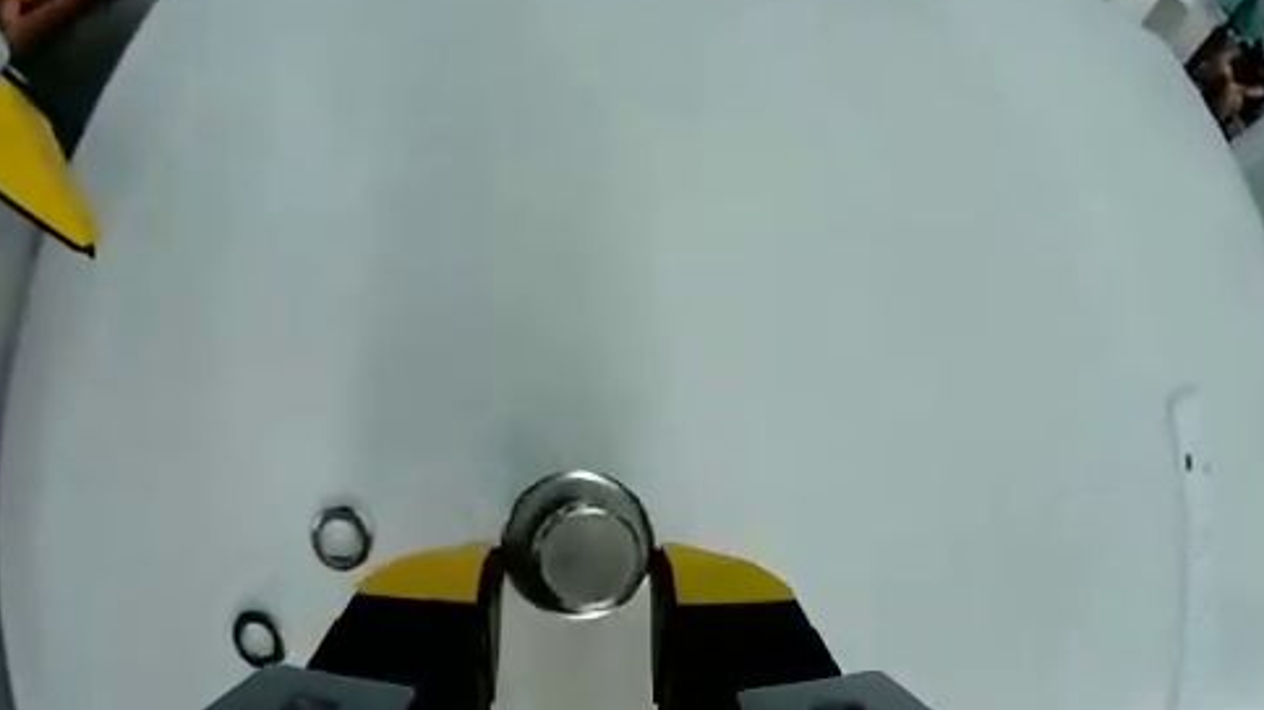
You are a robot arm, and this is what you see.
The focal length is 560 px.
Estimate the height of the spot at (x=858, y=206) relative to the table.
0 mm

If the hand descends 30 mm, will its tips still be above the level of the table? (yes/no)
No

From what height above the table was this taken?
156 mm

